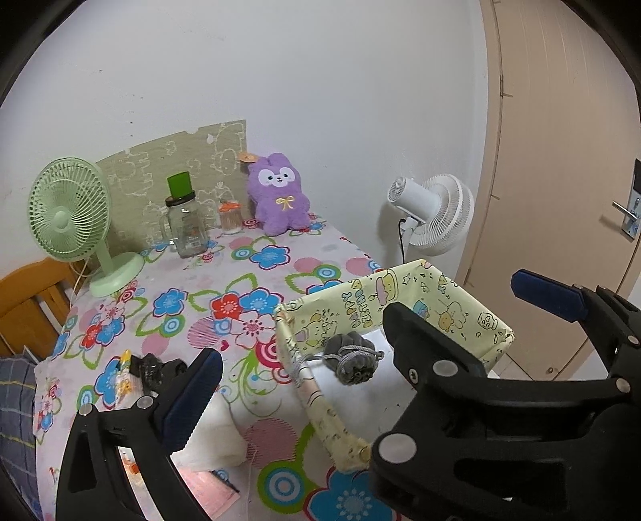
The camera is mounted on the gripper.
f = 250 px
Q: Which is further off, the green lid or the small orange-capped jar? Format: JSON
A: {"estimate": "small orange-capped jar"}
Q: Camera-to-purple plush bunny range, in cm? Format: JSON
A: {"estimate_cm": 54.4}
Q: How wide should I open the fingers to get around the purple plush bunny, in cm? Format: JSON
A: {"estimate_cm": 13.0}
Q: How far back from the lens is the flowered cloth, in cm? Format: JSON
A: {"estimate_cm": 41.0}
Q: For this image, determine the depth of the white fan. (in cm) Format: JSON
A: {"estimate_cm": 69.7}
